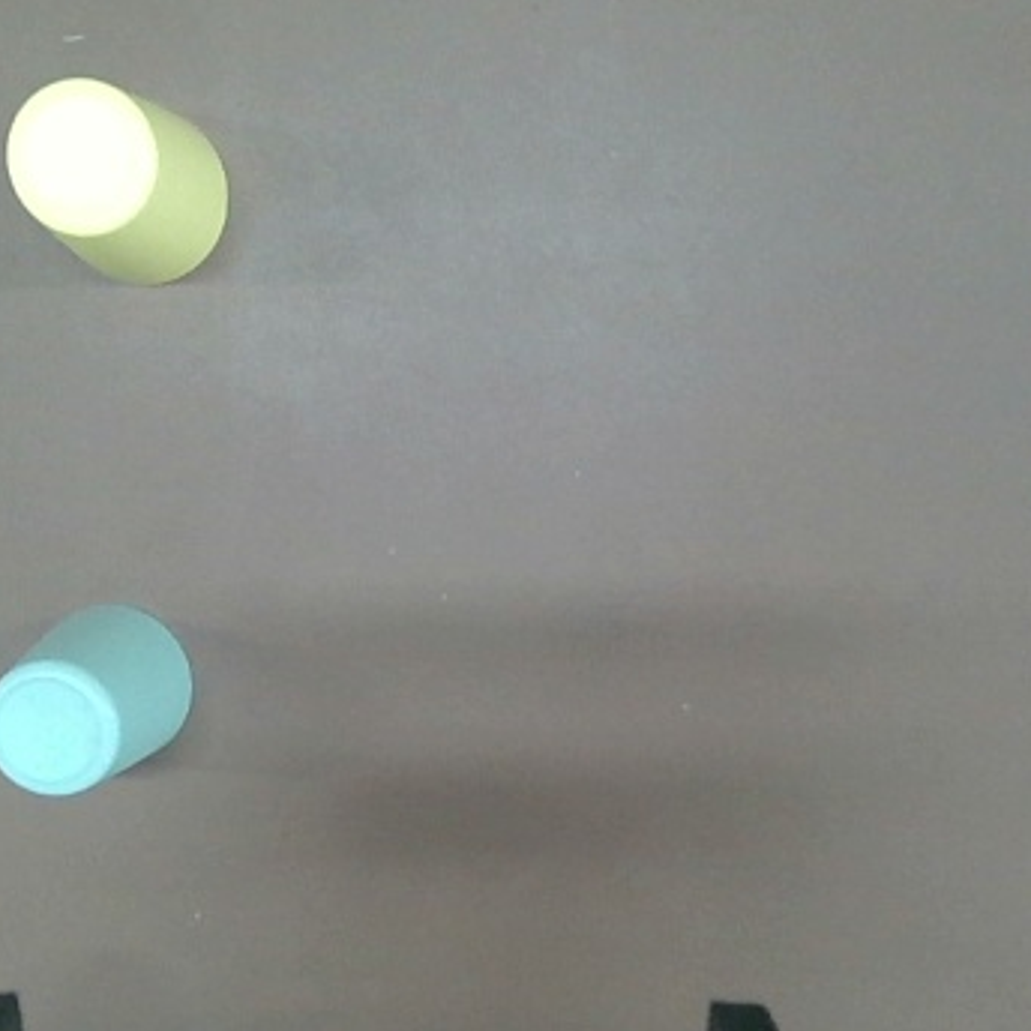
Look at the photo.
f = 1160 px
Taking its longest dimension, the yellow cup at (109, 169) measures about 100 mm.
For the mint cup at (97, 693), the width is 65 mm.
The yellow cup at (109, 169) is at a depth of 428 mm.
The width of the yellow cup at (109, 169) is 64 mm.
